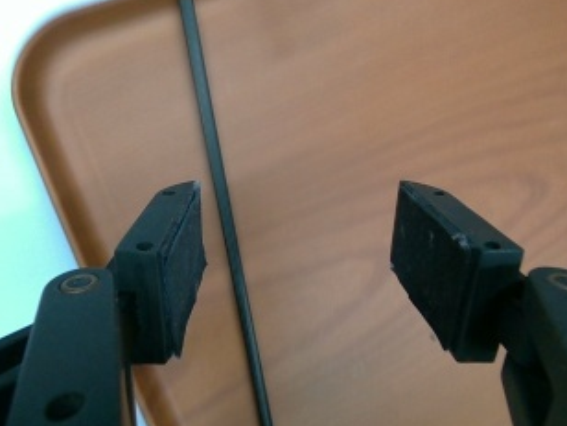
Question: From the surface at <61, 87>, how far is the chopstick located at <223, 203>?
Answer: 7.6 cm

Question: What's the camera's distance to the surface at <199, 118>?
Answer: 16.2 cm

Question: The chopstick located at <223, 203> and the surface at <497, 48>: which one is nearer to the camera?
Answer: The chopstick located at <223, 203>

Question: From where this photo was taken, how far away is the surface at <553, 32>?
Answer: 20.7 cm

